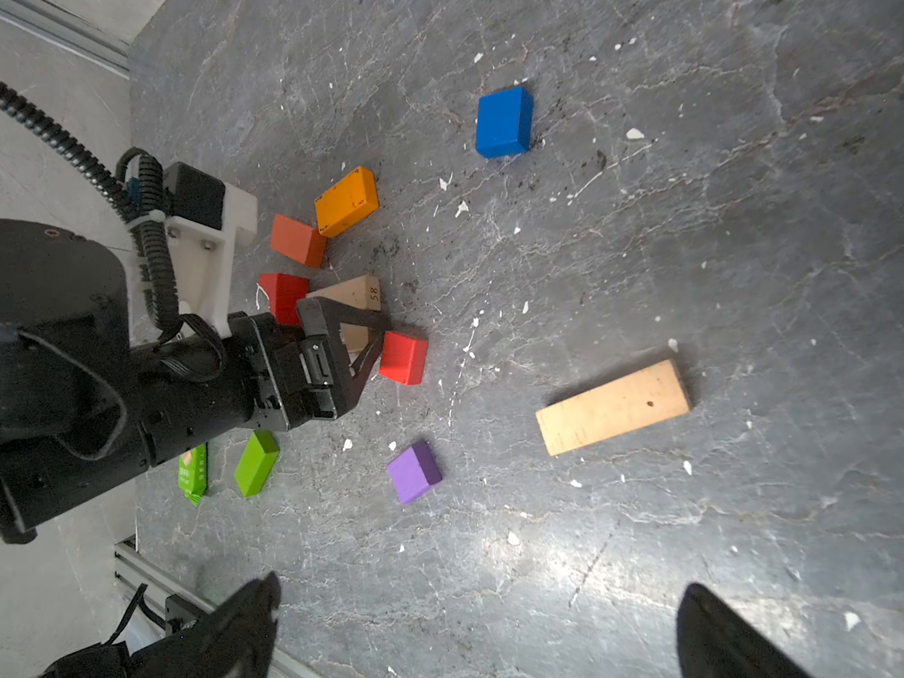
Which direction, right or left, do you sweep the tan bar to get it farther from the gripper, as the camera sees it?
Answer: left
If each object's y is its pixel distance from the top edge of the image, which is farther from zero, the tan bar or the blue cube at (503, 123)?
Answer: the tan bar
